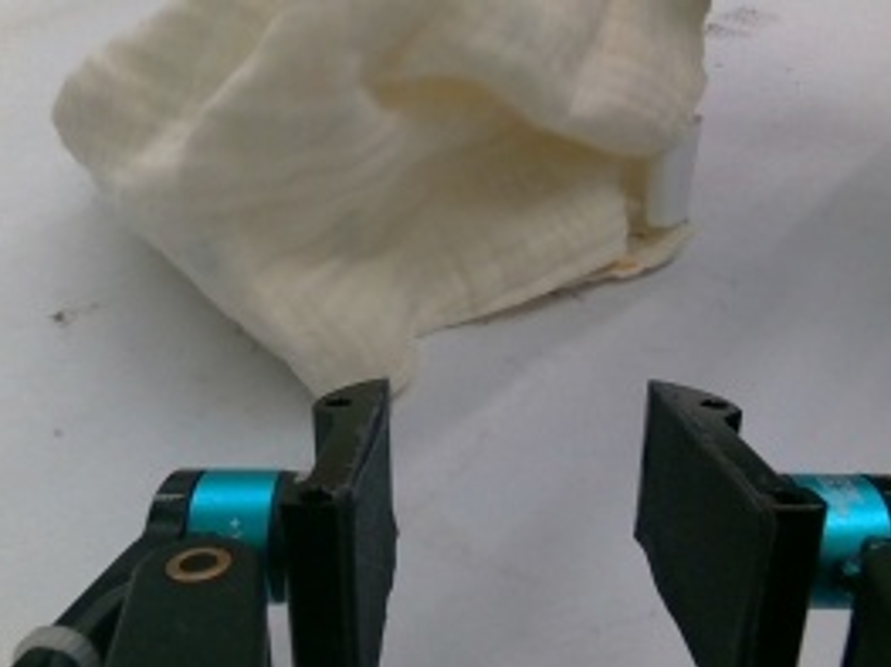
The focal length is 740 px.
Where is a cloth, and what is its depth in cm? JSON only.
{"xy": [408, 154], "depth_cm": 19.4}
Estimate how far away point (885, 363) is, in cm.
22.2
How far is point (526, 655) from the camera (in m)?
0.157
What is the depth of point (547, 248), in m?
0.227
